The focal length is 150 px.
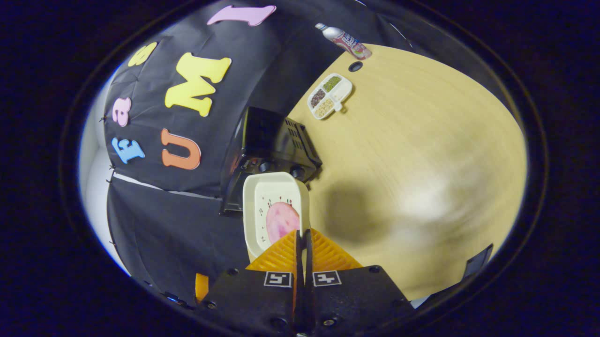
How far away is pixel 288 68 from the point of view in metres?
0.479

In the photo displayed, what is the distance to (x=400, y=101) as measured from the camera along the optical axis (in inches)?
8.53

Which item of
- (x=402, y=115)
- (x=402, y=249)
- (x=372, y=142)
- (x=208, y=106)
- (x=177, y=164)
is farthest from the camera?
(x=177, y=164)

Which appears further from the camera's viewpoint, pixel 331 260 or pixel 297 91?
pixel 297 91

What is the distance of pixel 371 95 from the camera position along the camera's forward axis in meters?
0.274

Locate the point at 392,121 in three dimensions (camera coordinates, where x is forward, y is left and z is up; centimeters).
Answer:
(23.4, -17.4, 11.0)

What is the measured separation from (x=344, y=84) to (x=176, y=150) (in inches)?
37.41

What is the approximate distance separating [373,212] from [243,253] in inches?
50.59

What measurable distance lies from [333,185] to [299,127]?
0.745 feet

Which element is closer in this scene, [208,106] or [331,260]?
[331,260]

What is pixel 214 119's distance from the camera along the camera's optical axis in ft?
2.026

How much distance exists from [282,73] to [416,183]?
25.20 inches

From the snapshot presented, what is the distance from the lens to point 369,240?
231 millimetres

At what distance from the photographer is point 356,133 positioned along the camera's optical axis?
0.304 metres

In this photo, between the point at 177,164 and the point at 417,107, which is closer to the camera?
the point at 417,107

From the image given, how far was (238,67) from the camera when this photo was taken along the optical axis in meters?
0.436

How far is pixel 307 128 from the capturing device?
46.3 cm

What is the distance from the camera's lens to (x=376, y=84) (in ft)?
0.859

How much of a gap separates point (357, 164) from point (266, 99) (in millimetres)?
561

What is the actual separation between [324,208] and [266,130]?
252 mm

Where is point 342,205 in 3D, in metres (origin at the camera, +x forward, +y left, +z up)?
(0.304, -0.087, -0.083)

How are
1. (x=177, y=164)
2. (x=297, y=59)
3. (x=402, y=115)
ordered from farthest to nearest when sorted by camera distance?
(x=177, y=164) > (x=297, y=59) > (x=402, y=115)

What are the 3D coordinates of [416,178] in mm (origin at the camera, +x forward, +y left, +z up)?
(187, -183, -12)
